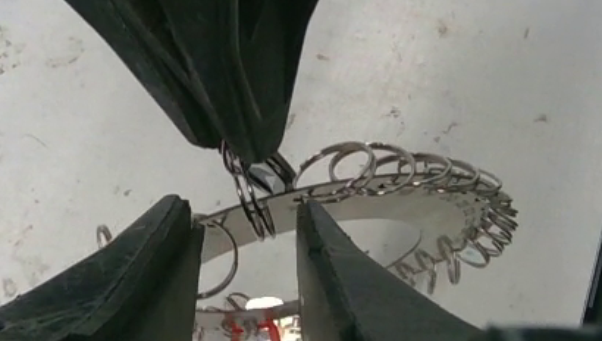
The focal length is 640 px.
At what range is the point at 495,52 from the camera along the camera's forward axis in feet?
1.09

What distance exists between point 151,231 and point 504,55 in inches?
10.40

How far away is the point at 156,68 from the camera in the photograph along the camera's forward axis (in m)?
0.10

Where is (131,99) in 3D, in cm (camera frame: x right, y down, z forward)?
(-9.6, -4.0, 35.2)

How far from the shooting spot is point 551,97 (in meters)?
0.32

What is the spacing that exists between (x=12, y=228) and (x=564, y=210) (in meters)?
0.28

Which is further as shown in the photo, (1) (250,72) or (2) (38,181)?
(2) (38,181)

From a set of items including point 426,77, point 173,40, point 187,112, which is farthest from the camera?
point 426,77

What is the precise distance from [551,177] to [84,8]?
0.855ft

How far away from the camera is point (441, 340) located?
70mm

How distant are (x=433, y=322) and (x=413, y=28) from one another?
0.29 m

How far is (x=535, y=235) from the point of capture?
0.972 ft

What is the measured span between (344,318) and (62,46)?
0.34m

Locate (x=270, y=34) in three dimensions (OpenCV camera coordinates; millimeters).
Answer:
(-5, -23, 107)

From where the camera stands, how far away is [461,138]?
31.8cm

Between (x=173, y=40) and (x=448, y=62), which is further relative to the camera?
(x=448, y=62)

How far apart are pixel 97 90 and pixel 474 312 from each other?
232 mm

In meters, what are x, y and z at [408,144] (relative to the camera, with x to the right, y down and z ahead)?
(0.053, -0.013, 0.320)

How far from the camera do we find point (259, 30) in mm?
100

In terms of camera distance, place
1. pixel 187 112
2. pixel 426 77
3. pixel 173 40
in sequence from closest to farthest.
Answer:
pixel 173 40 < pixel 187 112 < pixel 426 77

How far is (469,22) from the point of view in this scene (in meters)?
0.34

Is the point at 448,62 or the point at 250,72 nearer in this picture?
the point at 250,72

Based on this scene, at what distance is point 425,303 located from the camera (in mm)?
88
